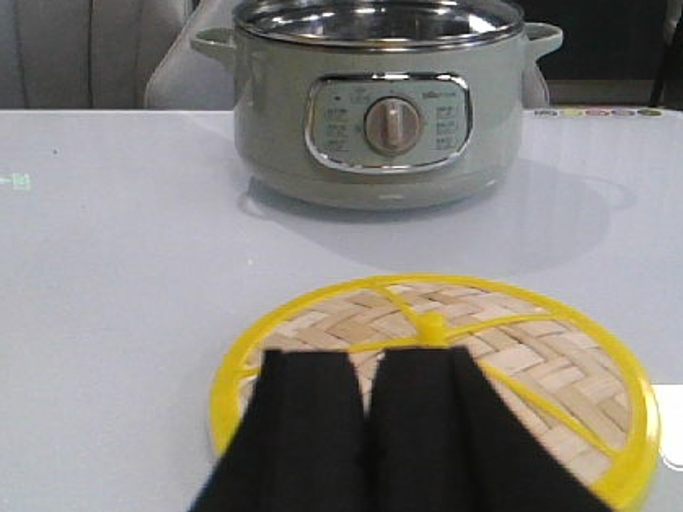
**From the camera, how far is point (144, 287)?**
536 mm

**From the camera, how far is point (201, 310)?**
511 mm

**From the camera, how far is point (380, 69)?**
553 mm

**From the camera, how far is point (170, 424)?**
415 mm

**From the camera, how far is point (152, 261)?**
569 mm

